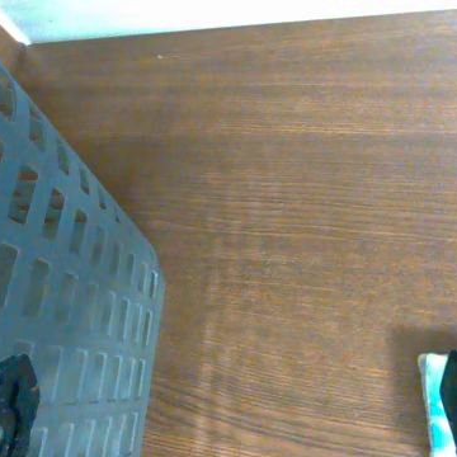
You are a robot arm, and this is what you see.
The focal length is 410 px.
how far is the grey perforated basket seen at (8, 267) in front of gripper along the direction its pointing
6.9 centimetres.
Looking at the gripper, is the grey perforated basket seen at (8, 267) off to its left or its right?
Left.
